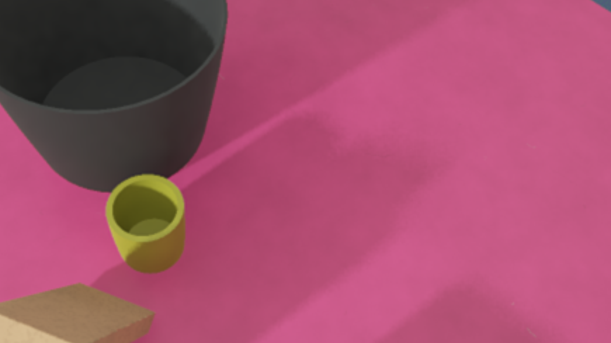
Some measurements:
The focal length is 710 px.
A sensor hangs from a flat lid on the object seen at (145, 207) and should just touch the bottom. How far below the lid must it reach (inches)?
2.2 in
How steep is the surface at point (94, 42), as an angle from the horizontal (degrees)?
80°
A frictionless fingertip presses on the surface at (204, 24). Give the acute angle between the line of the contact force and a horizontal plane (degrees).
8°
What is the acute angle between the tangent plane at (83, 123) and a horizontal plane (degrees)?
84°
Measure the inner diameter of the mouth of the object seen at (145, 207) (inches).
1.8 in
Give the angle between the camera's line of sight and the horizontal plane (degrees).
58°
